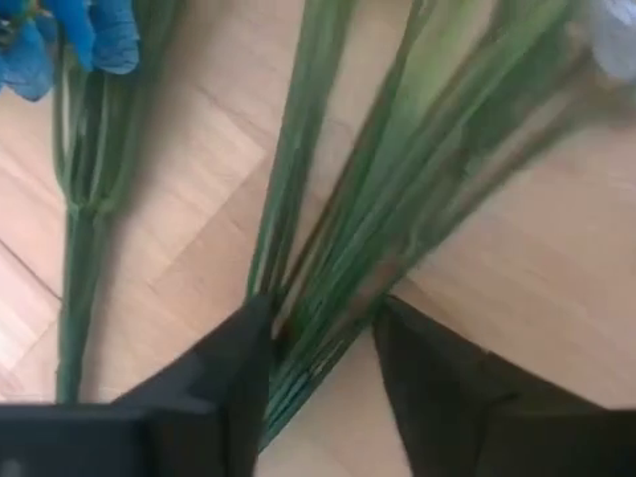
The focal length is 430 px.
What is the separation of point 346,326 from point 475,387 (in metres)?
0.04

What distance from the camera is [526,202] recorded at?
0.09m

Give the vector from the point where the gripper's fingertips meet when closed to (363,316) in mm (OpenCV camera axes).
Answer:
(7, -1, -14)

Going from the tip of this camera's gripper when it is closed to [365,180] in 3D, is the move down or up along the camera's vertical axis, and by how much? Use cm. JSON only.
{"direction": "up", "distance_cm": 3.1}

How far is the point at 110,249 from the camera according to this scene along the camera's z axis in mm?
96

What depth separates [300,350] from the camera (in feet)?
0.31

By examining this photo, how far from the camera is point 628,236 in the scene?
0.312 feet

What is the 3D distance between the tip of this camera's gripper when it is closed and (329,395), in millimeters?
22

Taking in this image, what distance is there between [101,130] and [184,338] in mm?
51

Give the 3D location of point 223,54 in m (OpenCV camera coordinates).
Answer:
(-0.021, -0.041, 0.094)

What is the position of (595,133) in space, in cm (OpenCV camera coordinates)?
(5.7, -2.2, 9.2)

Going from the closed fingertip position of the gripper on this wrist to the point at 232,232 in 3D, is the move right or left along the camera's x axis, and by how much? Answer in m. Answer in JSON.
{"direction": "left", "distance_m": 0.022}

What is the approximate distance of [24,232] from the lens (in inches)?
3.87

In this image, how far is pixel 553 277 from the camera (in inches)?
3.77

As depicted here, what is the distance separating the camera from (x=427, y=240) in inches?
3.70

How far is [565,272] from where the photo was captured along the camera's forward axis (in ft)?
0.31

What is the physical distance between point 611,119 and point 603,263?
1.18 inches

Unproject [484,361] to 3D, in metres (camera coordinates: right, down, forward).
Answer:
(0.027, 0.020, 0.071)

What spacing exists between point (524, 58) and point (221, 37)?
0.211 ft

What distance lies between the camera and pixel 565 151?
3.64 inches

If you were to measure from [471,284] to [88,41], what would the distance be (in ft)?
0.31
